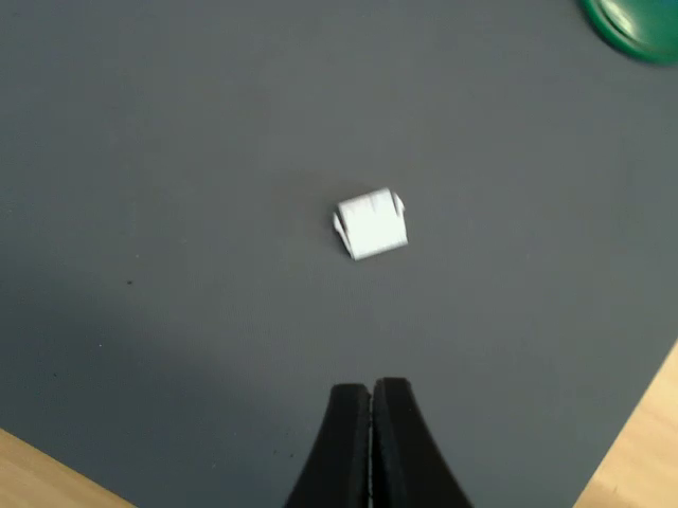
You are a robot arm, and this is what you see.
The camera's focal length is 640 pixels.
Prompt: To pick up the white terminal, how wide is it across?
A) 0.056 m
B) 0.029 m
Response: B)

Prompt: Guess how far the green lid is from the lens.
A) 1.579 m
B) 0.521 m
C) 0.299 m
D) 0.907 m
Response: C)

